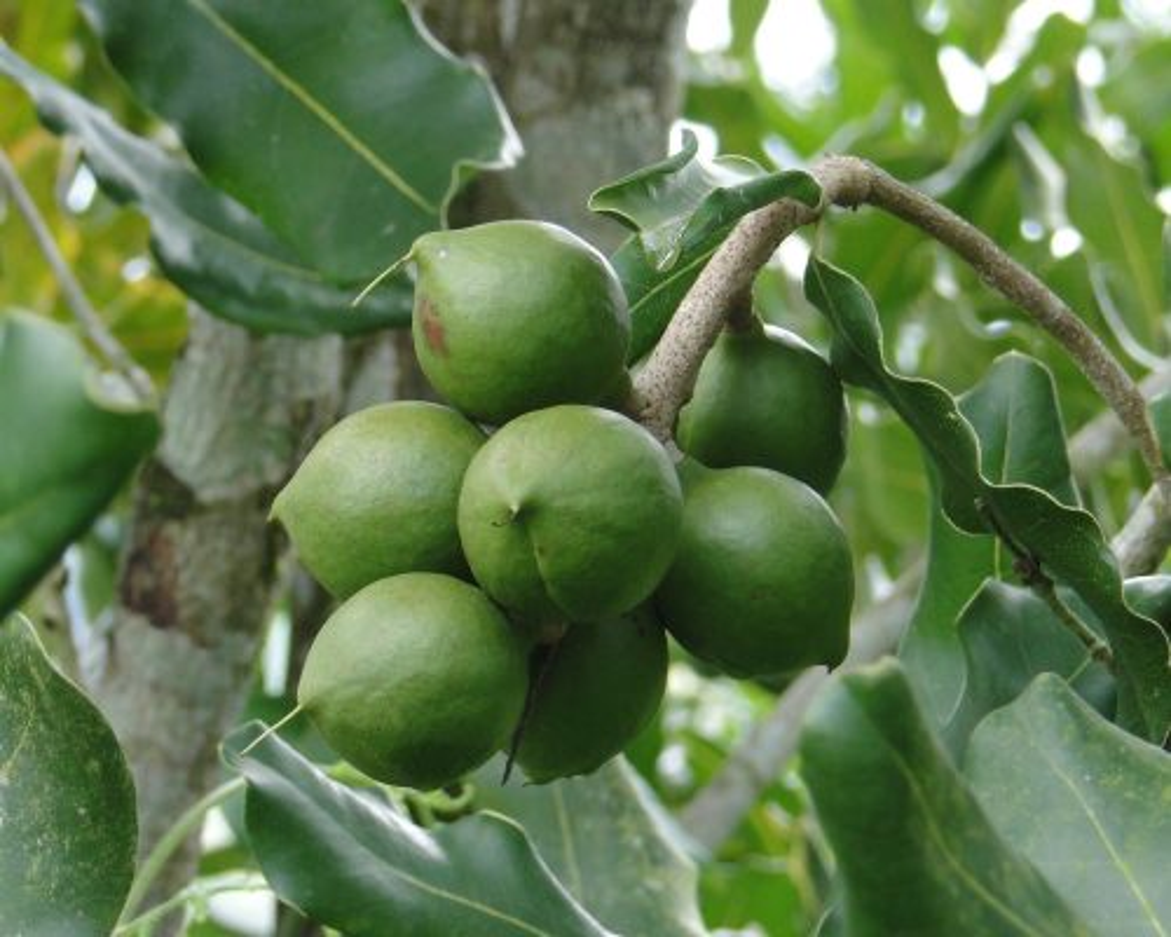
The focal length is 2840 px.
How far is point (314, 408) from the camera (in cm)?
61.4
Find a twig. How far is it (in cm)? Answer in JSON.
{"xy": [729, 291], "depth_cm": 42.3}
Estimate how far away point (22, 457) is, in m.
0.387
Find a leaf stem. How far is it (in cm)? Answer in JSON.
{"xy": [174, 842], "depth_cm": 50.7}
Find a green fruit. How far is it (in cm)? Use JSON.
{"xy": [415, 680], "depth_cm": 39.5}
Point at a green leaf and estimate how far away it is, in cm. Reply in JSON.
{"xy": [966, 556], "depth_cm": 51.1}
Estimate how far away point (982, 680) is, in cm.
46.1
